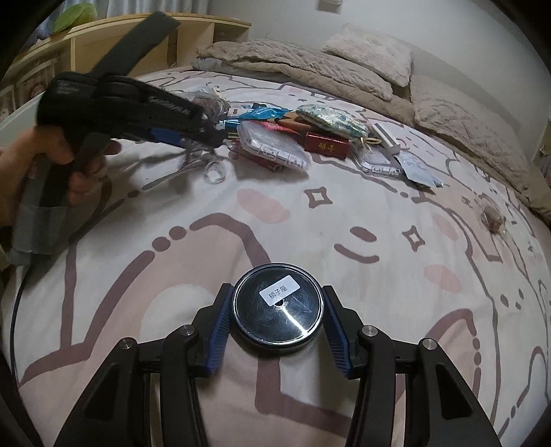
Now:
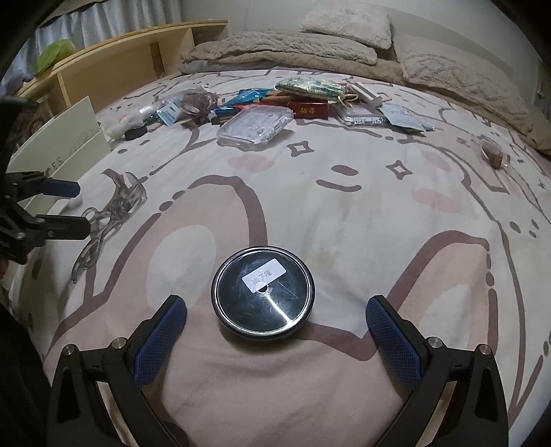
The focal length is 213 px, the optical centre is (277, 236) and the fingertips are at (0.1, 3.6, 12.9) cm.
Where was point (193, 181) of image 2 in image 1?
[197, 218]
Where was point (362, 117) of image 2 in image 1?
[381, 165]
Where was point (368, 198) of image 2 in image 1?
[386, 274]
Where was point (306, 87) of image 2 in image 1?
[330, 121]
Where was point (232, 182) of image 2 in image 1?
[241, 231]
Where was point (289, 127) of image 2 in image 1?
[306, 164]
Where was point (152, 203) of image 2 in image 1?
[144, 235]
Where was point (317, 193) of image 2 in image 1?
[336, 264]
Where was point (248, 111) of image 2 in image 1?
[264, 135]
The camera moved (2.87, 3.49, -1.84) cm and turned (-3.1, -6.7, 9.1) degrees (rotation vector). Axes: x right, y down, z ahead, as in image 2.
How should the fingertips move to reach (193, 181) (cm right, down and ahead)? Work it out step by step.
In image 1: (197, 218)
Lens distortion: too large to triangulate
Depth ≈ 17.7 cm
Right of the camera ≈ -7.5 cm
Down from the camera ≈ -5.0 cm
Offset = (right, down, depth) - fingertips = (-7.5, -5.0, 17.7) - (0.1, 3.6, 12.9) = (-7.6, -8.6, 4.8) cm
Would closing now pinch that exact spot? no
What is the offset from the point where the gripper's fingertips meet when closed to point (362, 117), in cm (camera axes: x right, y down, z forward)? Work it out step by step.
In image 1: (381, 165)
Lens distortion: too large to triangulate
Depth ≈ 24.6 cm
Right of the camera ≈ 11.9 cm
Down from the camera ≈ -16.7 cm
Offset = (right, down, depth) - fingertips = (11.9, -16.7, 24.6) - (0.1, 3.6, 12.9) = (11.8, -20.3, 11.7) cm
Would closing now pinch that exact spot? no
